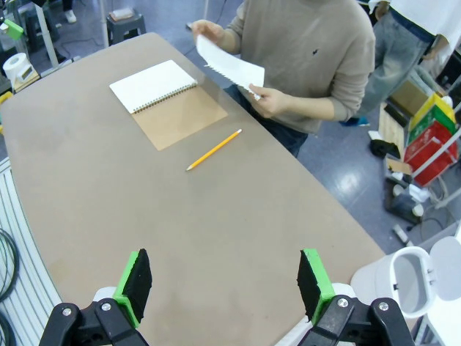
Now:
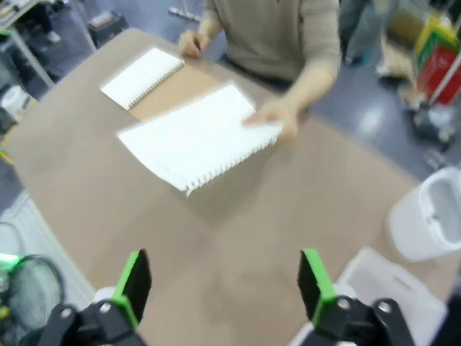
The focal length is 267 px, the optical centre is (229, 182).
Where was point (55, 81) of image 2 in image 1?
[60, 61]
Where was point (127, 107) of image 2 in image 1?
[131, 110]
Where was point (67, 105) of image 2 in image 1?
[71, 90]
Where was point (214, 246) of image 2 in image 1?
[186, 272]
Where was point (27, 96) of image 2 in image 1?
[29, 66]
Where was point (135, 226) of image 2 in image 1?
[112, 232]
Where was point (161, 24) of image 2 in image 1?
[176, 35]
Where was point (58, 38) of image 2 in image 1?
[74, 18]
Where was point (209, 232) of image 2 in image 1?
[184, 257]
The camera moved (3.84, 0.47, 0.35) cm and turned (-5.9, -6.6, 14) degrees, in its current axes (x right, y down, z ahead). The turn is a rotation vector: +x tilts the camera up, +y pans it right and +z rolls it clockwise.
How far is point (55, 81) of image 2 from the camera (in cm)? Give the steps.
Match in image 1: (60, 61)
Lens distortion: too large to triangulate
Depth by eye ~ 202.8 cm
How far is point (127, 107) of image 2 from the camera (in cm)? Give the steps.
Match in image 1: (131, 110)
Lens distortion: too large to triangulate
Depth by eye ~ 62.2 cm
